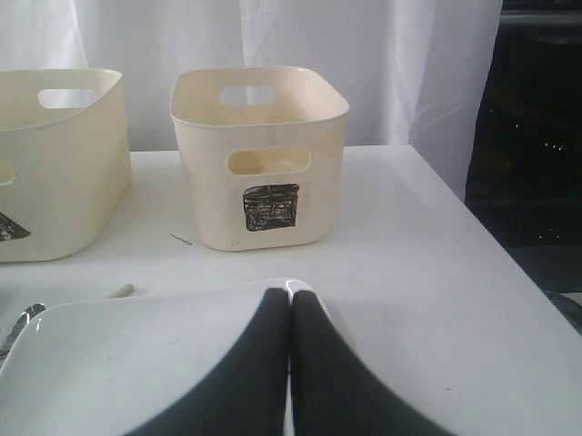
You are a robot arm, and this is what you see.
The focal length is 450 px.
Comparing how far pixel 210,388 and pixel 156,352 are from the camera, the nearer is pixel 210,388.
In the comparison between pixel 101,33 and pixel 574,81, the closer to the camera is pixel 101,33.
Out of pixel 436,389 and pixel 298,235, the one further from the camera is pixel 298,235.
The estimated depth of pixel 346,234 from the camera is 19.8 inches.
